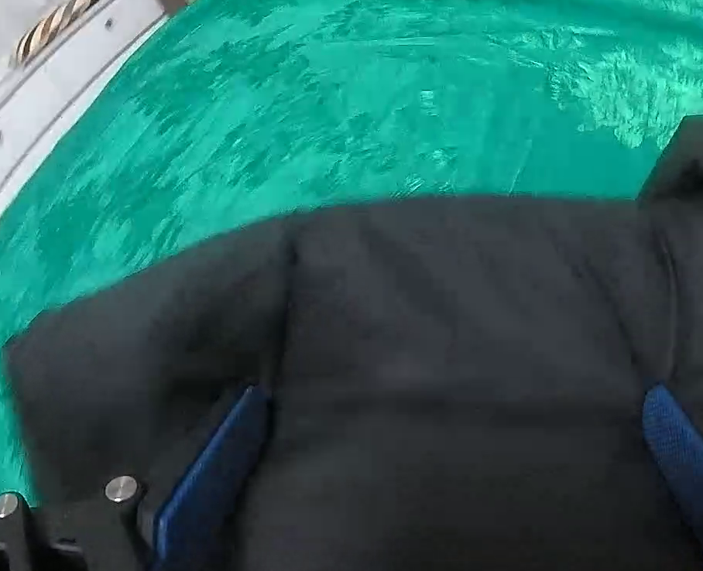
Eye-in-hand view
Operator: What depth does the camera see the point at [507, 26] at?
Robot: 326 mm
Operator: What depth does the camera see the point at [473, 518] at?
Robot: 102 mm
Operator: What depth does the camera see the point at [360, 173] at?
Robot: 295 mm
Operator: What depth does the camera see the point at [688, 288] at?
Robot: 130 mm
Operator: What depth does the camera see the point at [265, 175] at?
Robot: 335 mm
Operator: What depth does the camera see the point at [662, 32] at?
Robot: 259 mm
